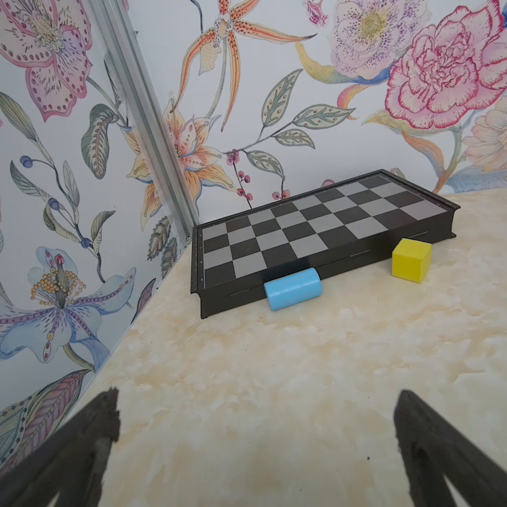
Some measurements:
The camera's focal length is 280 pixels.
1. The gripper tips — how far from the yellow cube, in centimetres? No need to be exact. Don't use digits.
twenty-five centimetres
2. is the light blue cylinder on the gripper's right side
yes
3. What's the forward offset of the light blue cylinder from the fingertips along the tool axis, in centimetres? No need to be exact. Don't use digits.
eighteen centimetres
